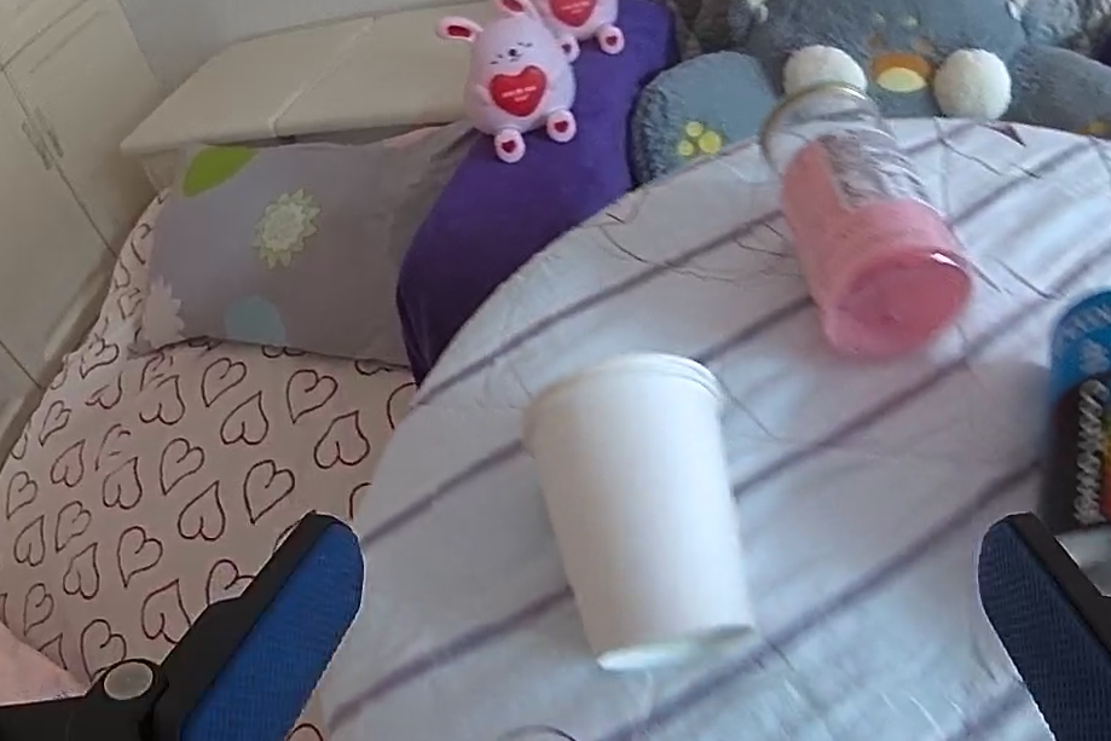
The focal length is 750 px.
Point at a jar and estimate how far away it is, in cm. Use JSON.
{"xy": [879, 255], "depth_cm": 28.7}
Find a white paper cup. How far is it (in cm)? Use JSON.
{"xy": [624, 440], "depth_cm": 23.9}
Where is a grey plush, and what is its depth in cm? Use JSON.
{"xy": [900, 4], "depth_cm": 80.9}
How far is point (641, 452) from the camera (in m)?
0.24
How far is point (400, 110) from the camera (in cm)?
108.0
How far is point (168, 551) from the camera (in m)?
0.78
